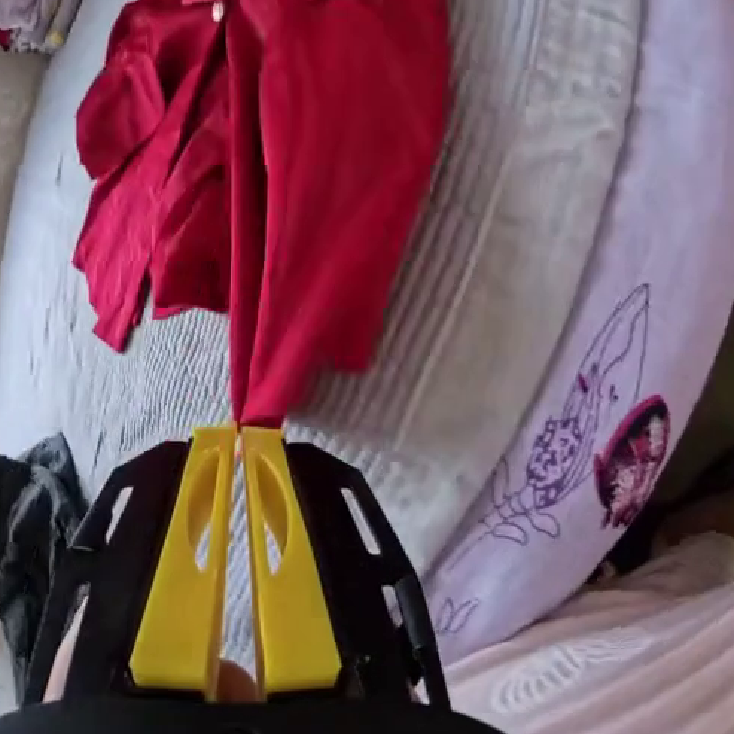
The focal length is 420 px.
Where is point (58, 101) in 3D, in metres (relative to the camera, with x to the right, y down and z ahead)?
(-0.810, -0.810, 0.860)

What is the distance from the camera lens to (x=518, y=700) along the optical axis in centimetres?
13.6

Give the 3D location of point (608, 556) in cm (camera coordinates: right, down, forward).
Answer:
(10.2, 7.0, 15.0)

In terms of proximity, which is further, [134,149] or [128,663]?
[134,149]

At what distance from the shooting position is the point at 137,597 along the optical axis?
2.34 inches

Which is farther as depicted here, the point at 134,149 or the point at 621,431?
the point at 134,149

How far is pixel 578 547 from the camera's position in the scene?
0.151 metres

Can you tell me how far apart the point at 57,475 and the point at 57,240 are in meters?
0.484

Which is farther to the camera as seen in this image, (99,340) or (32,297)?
(32,297)

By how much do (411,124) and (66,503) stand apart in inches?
20.76

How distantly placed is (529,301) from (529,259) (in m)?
0.016

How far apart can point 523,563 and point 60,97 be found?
1440 millimetres

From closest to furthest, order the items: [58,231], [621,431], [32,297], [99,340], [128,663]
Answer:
[128,663] → [621,431] → [99,340] → [58,231] → [32,297]

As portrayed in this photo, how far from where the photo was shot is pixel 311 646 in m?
0.061

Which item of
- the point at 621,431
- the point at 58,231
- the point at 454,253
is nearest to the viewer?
the point at 621,431

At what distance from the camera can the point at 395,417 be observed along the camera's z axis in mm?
192

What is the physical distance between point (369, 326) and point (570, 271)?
0.287 feet

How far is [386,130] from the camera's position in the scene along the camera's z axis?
176mm

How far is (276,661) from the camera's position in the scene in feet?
0.186

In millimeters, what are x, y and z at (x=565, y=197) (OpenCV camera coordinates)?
(80, -66, 155)

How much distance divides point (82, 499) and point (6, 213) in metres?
1.772

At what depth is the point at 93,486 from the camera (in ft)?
1.386

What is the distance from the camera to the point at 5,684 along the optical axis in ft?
2.443
